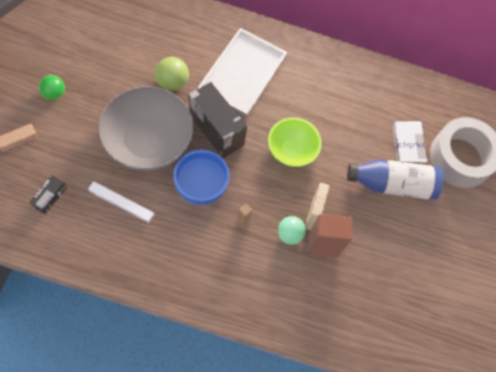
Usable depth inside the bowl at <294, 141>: 0.03 m
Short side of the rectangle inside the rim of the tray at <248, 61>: 0.09 m
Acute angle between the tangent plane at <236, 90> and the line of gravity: 90°
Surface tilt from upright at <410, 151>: 90°
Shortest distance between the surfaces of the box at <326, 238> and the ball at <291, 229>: 0.01 m
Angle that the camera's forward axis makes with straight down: 22°
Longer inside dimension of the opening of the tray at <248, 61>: 0.14 m
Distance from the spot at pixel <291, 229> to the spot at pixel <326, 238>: 0.07 m
